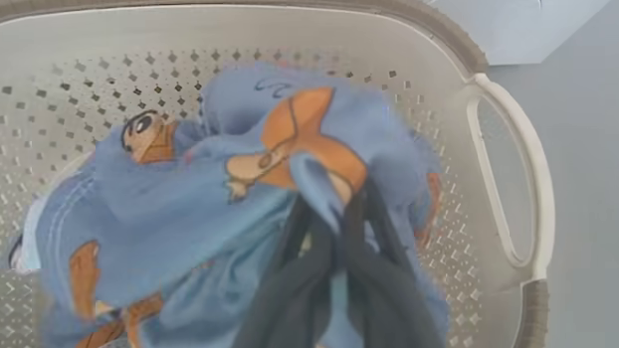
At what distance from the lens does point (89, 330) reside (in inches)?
10.03

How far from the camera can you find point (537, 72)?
0.431m

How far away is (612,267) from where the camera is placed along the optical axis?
0.377 m

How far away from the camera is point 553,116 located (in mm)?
417

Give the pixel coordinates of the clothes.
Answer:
[180, 218]

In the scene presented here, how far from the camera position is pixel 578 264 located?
37.5cm

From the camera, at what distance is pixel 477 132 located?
25.4 cm

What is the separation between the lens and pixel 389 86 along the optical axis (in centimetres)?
30.4
